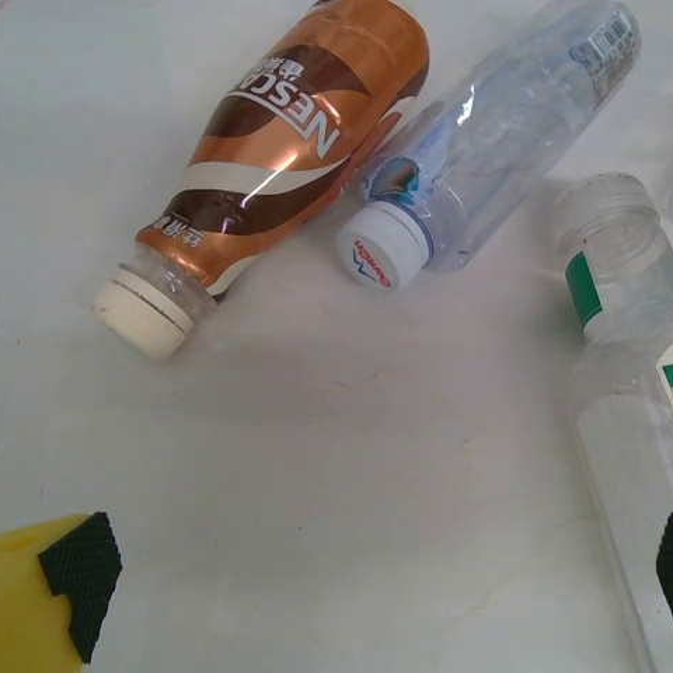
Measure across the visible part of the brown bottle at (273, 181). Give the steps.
Real size ≈ 4.9 cm
Endpoints: (205, 128), (315, 214)
Size in pixels = √((315 − 205)² + (214 − 128)²) = 140 px
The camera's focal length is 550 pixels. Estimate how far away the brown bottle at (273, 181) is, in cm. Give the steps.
Depth = focal length × real size ÷ size in pixels = 550 × 4.9 ÷ 140 = 19.2 cm
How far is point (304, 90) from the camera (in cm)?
19.0
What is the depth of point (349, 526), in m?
0.190
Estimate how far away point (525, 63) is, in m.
0.229
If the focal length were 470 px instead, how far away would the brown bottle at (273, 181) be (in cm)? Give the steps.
Depth = focal length × real size ÷ size in pixels = 470 × 4.9 ÷ 140 = 16.4 cm
